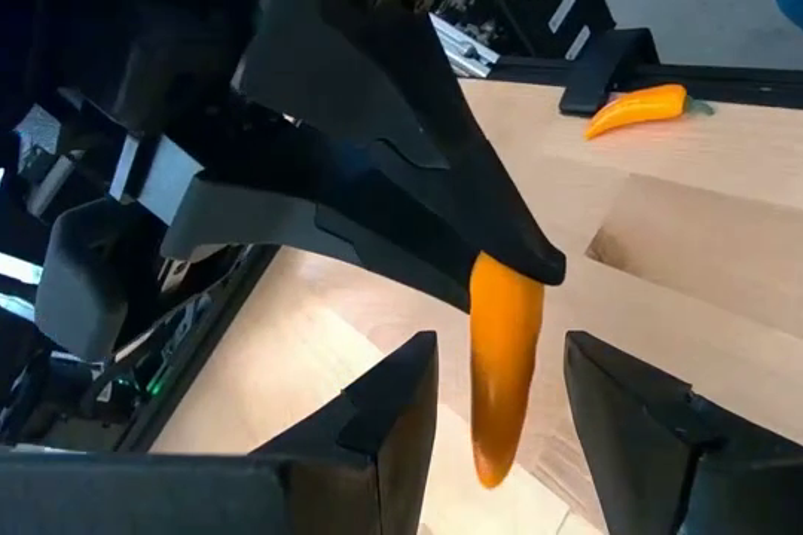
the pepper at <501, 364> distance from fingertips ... 0.4 inches
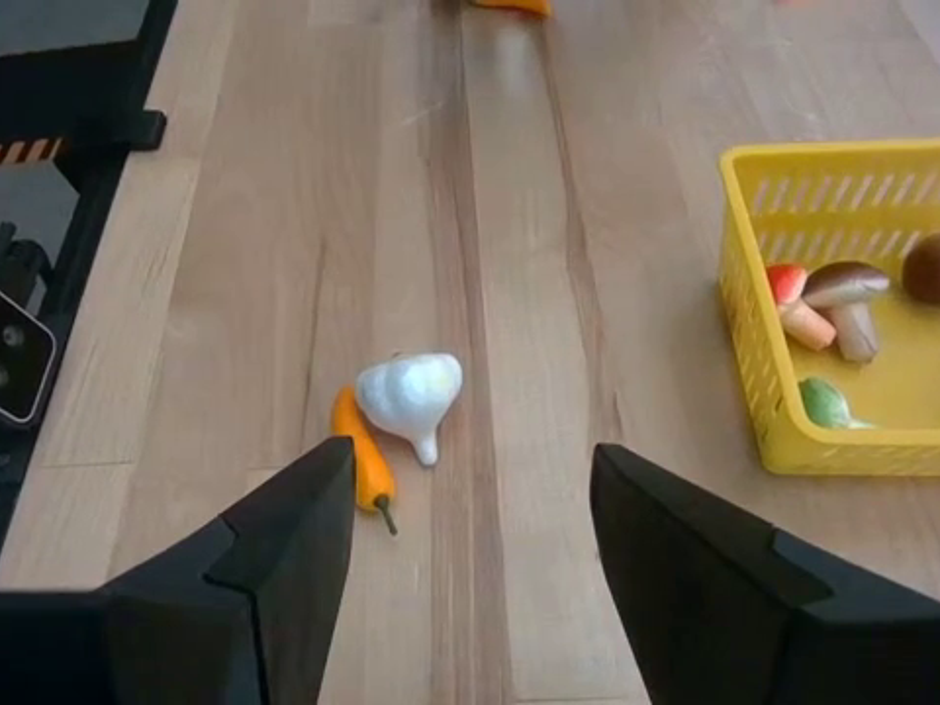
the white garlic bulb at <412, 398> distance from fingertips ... 4.2 inches
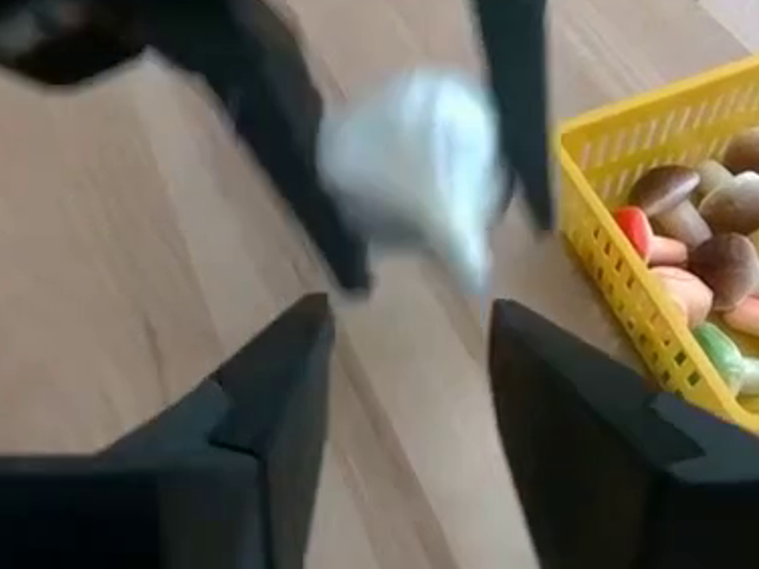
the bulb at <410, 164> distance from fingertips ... 1.1 inches
